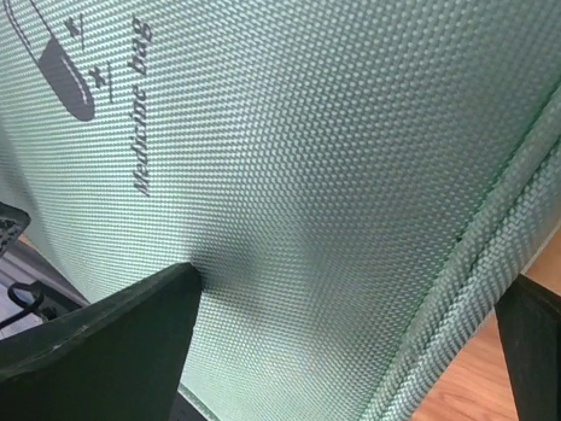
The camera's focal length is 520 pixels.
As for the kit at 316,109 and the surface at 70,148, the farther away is the surface at 70,148.
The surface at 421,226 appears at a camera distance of 0.096 metres.
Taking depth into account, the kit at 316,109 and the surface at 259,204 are 0.030 metres apart.
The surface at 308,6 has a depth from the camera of 0.088 metres.
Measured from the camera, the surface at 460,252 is 0.095 metres away.
